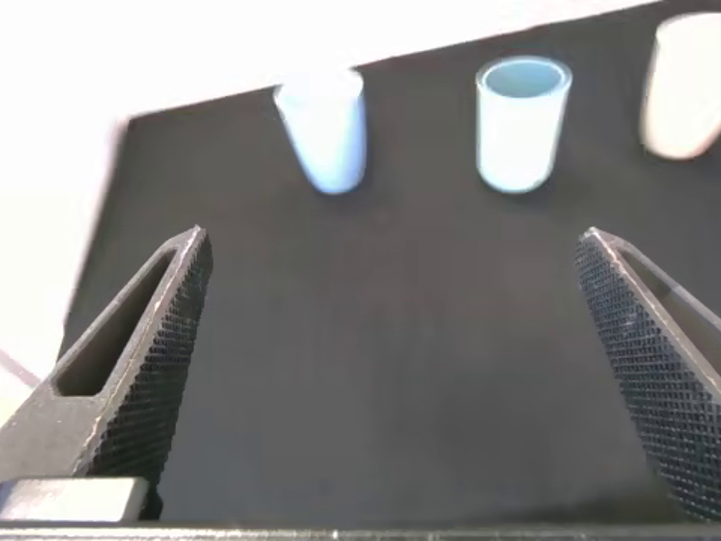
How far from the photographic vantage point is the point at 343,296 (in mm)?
404

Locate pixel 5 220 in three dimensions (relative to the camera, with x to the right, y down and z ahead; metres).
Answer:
(-0.307, -0.043, 0.408)

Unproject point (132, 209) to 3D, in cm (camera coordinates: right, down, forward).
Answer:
(-25.6, -6.8, 53.8)

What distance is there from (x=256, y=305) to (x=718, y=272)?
1.182 feet

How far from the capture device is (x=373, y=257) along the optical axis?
0.430 meters

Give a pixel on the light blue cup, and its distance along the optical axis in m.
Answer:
(325, 128), 0.432 m

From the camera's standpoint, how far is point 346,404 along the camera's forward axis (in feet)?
1.106

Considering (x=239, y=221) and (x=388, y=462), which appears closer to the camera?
(x=388, y=462)

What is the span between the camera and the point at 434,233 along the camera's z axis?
17.24 inches

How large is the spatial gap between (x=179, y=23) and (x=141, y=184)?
0.729 ft

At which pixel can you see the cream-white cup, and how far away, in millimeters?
(702,83), 389 millimeters

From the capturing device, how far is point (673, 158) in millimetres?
454

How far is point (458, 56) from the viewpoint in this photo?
640 mm

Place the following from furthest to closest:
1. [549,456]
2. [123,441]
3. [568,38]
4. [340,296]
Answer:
1. [568,38]
2. [340,296]
3. [549,456]
4. [123,441]

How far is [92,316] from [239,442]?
0.668 ft

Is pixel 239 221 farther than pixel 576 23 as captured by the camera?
No

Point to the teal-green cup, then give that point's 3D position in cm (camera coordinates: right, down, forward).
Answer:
[523,123], at (13.2, -11.9, 39.5)

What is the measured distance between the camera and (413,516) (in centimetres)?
28.4

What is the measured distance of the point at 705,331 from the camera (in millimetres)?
90

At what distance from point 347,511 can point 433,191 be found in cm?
30.1
